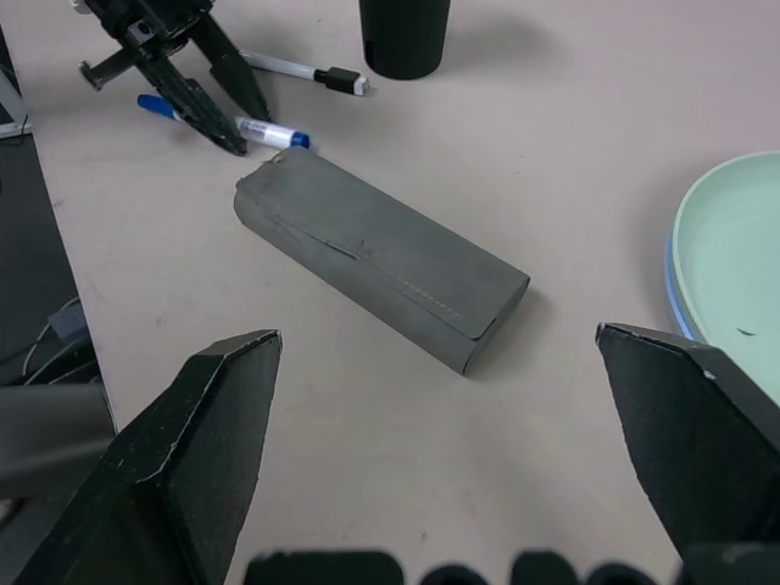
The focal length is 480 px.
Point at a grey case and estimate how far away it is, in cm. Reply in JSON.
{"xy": [445, 293], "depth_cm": 22.1}
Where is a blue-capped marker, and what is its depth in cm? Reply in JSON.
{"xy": [277, 137], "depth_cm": 30.8}
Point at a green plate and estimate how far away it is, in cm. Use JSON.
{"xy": [726, 224], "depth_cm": 26.8}
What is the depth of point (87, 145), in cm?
31.6
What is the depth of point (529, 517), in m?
0.19
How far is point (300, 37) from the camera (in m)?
0.38
